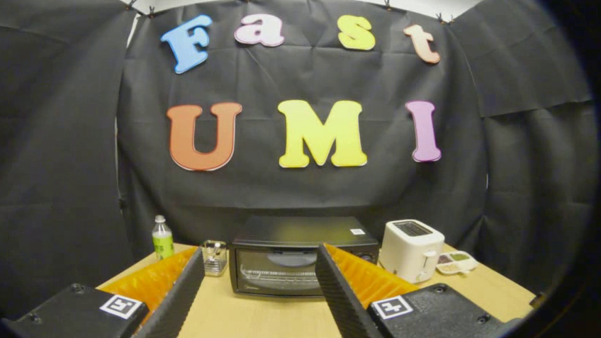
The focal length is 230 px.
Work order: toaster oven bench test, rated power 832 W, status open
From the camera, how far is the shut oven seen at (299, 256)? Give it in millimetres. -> roughly 453 millimetres
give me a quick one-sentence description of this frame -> A gripper with two orange-lined fingers faces a light wooden table holding a bottle, a glass, a black toaster oven and a white appliance, with colorful letters spelling "Fast UMI" on a black curtain behind.
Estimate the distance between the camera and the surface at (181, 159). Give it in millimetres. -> roughly 844 millimetres
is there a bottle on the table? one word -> Yes
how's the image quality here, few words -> Bright but slightly soft
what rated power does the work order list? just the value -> 832 W
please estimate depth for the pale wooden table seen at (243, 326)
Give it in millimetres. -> roughly 378 millimetres
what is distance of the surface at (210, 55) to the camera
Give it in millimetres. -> roughly 888 millimetres
